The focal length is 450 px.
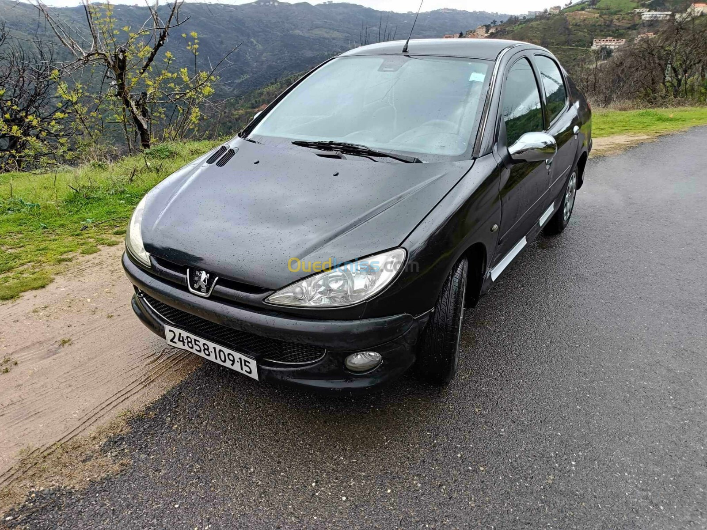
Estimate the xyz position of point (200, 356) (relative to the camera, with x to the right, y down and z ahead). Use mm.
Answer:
(-767, 459, 2268)

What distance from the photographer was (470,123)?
104 inches

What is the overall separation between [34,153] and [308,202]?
44.9 ft

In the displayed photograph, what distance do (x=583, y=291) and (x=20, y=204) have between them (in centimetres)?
598

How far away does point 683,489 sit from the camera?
6.32 feet

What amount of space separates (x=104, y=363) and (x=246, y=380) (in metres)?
0.88

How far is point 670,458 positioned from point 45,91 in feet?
67.8

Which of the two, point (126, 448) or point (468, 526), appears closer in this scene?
point (468, 526)

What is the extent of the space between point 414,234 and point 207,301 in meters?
0.95

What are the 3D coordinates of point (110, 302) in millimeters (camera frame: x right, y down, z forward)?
(-1789, 278, 3330)

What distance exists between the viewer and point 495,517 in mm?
1812

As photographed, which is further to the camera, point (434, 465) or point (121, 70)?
point (121, 70)

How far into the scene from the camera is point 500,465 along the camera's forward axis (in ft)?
6.70

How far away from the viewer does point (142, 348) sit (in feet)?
9.20

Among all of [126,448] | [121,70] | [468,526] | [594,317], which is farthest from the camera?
[121,70]

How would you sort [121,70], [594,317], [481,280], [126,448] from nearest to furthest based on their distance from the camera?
[126,448], [481,280], [594,317], [121,70]

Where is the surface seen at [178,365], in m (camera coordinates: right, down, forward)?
(-1.03, 0.59, 2.65)

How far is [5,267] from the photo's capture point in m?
3.77

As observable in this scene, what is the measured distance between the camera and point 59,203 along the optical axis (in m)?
5.32

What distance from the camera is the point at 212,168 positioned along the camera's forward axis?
2652 millimetres

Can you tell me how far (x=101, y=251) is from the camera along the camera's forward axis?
4.21 m

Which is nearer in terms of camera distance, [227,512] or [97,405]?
[227,512]

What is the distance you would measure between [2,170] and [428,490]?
42.1ft
